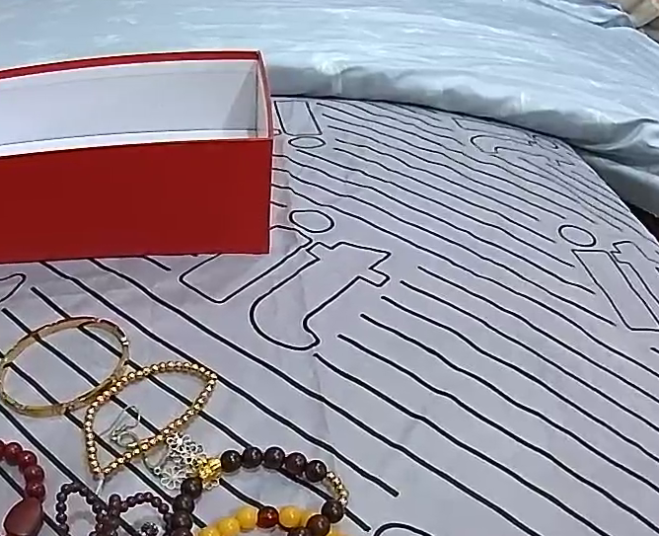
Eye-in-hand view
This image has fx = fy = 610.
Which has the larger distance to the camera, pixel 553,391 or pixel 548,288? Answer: Given pixel 553,391 and pixel 548,288, the farther one from the lens is pixel 548,288.
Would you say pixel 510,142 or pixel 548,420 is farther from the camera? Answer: Given pixel 510,142 and pixel 548,420, the farther one from the lens is pixel 510,142.
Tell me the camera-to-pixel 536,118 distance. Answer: From the lens, pixel 536,118 is about 55.1 cm away.
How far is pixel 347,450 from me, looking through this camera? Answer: The depth of pixel 347,450 is 22.6 cm.
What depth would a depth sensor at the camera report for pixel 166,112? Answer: The estimated depth of pixel 166,112 from the camera is 44.9 cm.
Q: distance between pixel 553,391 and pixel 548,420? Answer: Straight-line distance, pixel 553,391 to pixel 548,420: 2.0 cm.
